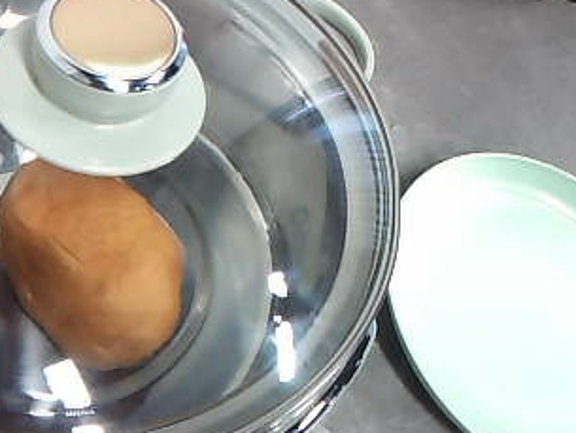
Q1. Does moving the potato to the image centre require increasing its x-coordinate?
A1. yes

Q2. If this photo were flipped upside down, would the lid knob appear above the potato?
A2. no

Q3. If you push the lid knob toward the centre of the photo, on which side of it are you, right or left?
A3. left

